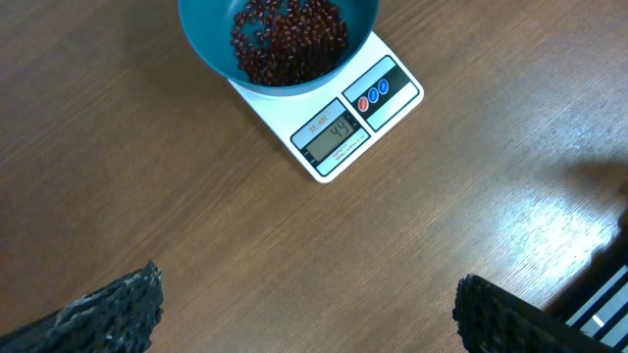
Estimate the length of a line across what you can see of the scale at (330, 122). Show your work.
True span ≈ 15.2 cm
Edges: (277, 134), (383, 42)
Apparent span = √((383 − 277)² + (134 − 42)²) = 140 px
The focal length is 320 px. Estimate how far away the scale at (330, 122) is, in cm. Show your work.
Depth = focal length × true span / apparent span = 320 × 15.2 / 140 = 34.7 cm
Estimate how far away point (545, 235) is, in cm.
33.9
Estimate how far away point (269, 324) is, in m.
0.331
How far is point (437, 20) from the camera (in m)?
0.369
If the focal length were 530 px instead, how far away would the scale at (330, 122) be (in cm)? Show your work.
Depth = focal length × true span / apparent span = 530 × 15.2 / 140 = 57.5 cm
